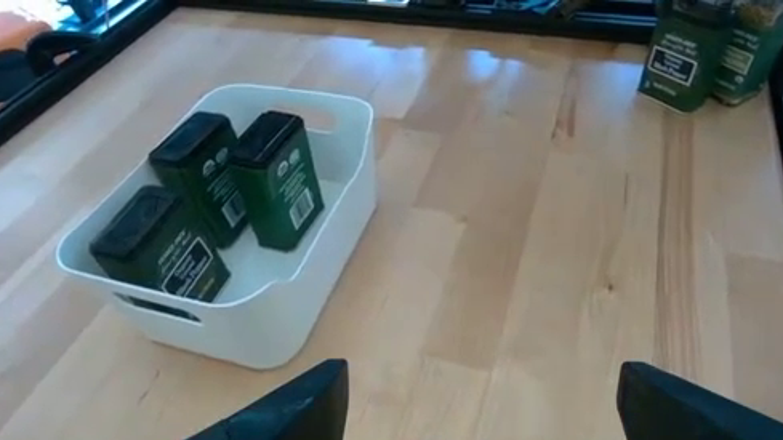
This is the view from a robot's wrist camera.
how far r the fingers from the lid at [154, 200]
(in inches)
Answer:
That's about 10.8 inches.
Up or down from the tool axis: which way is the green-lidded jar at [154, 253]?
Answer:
It's down in the gripper's frame.
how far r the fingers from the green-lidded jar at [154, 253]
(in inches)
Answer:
That's about 10.2 inches.
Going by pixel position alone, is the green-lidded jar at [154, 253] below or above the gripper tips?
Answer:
In the 2D image, the green-lidded jar at [154, 253] is above the gripper tips.
